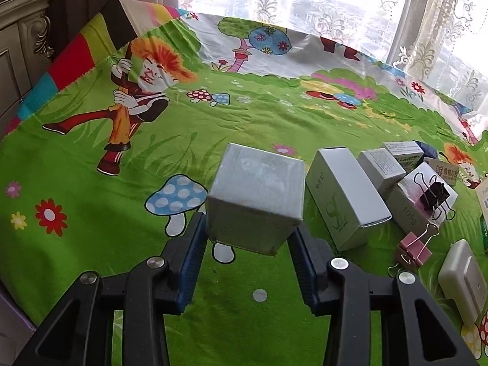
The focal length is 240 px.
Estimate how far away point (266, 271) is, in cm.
15.5
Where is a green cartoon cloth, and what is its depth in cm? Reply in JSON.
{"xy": [79, 166], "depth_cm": 18.8}
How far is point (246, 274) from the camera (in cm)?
15.2
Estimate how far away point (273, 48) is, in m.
0.493
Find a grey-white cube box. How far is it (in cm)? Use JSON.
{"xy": [255, 198], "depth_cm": 9.4}
